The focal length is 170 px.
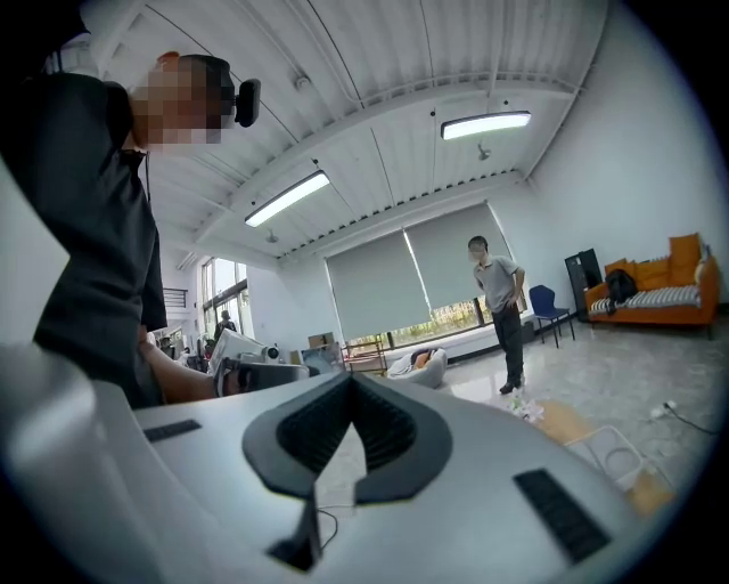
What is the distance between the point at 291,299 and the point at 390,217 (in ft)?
8.827

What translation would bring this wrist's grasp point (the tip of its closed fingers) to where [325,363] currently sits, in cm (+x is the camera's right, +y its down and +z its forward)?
(-58.3, 118.7, 262.0)

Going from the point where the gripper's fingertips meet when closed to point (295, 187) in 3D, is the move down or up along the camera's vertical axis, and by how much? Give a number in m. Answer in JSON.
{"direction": "up", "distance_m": 1.114}

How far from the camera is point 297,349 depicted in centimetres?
351.8

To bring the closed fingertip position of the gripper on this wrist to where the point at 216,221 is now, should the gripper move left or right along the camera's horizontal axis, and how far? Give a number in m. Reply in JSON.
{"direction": "left", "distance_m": 1.808}

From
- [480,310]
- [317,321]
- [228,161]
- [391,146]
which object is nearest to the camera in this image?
[228,161]

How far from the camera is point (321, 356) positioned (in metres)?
2.710

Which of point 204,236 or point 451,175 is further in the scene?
point 451,175

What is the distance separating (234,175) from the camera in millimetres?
1436

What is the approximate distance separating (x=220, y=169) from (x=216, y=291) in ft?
17.282

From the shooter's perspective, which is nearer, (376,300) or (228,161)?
(228,161)

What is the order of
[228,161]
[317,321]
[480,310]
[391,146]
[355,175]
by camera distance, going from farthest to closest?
[317,321], [480,310], [355,175], [391,146], [228,161]

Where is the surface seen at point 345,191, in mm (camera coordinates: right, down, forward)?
(-214, -1439, 2311)

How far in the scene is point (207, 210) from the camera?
1710mm

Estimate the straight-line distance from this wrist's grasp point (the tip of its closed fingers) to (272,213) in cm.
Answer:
223.5

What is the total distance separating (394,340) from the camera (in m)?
3.140

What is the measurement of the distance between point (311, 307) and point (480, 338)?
10.500 feet

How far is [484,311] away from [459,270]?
871 millimetres

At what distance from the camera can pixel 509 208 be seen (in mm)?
2447

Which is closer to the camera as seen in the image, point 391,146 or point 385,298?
point 391,146

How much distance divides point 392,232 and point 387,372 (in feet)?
8.196

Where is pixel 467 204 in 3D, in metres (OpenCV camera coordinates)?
(2.038, -1.611, 2.766)

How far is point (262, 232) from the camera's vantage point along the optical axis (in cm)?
264.2

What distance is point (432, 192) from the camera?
271.9 cm

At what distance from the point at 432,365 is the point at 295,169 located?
2.881 m

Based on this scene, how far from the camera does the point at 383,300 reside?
3199mm

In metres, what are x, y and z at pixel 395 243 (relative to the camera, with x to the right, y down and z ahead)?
(0.681, -0.883, 3.206)
